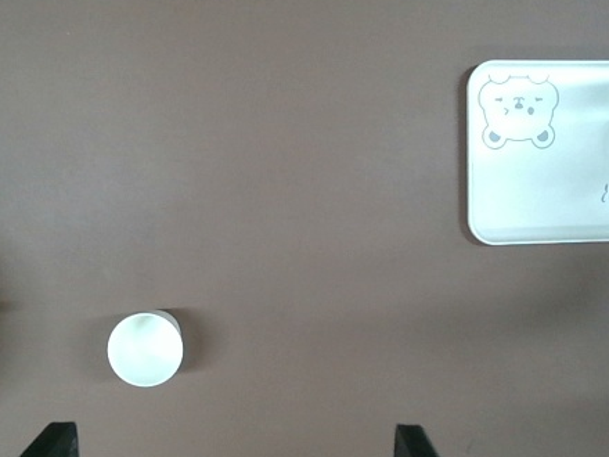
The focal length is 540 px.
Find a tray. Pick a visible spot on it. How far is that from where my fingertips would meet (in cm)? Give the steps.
Where the fingertips would meet: pixel (236, 454), depth ≈ 16.4 cm
Tray: pixel (557, 176), depth ≈ 66.1 cm
Forward = object depth - fingertip depth = 66.1 - 16.4 = 49.7 cm
Right of the fingertips ≈ 36.6 cm
Down from the fingertips ≈ -15.5 cm
Distance = sqrt(forward^2 + right^2 + down^2) = sqrt(49.7^2 + 36.6^2 + (-15.5)^2) = 63.6 cm
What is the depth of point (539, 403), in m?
0.68
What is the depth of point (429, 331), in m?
0.66
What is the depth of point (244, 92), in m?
0.63
